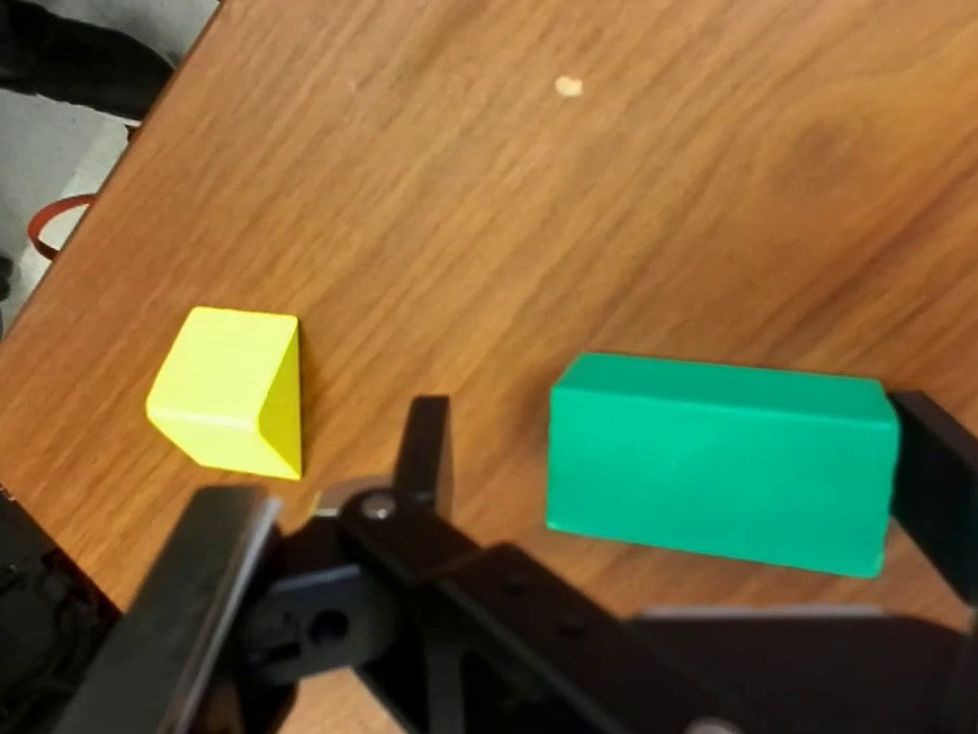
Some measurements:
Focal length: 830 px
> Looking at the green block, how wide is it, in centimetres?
about 3.9 cm
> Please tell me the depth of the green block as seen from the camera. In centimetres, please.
about 15.8 cm
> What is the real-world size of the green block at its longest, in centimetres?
about 6.4 cm
